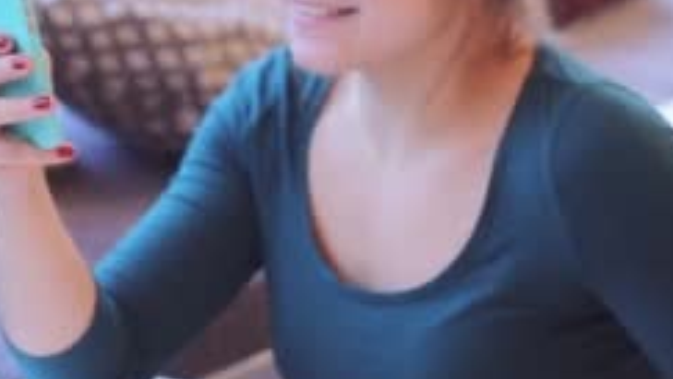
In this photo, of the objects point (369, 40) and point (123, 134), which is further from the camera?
point (123, 134)

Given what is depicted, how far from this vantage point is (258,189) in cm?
167

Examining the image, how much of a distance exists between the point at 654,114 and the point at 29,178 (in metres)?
0.44

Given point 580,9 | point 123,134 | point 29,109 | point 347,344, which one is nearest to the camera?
point 29,109

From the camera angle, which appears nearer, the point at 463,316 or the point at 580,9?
the point at 463,316

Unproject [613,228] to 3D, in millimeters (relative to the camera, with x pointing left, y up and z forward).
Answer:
(-186, -26, 1481)

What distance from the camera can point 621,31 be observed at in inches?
147

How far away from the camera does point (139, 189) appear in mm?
2637

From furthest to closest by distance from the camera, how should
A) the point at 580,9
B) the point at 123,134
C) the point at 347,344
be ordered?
1. the point at 580,9
2. the point at 123,134
3. the point at 347,344

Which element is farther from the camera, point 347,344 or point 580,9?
point 580,9

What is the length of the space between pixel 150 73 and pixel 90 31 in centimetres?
9

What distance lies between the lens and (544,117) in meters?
1.54

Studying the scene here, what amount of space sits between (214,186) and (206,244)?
5 cm

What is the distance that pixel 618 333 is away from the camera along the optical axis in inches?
61.4

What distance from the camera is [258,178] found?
5.48ft

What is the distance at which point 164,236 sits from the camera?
5.39 ft

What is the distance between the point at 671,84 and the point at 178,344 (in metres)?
1.95

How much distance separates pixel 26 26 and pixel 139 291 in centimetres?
34

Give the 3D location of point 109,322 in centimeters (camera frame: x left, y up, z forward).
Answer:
(16, -9, 151)

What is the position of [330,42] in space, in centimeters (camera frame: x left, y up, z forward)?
(0, 10, 153)

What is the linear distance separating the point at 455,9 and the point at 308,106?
14 cm

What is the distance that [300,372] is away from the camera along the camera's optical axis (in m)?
1.64

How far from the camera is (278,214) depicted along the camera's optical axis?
1.65 meters
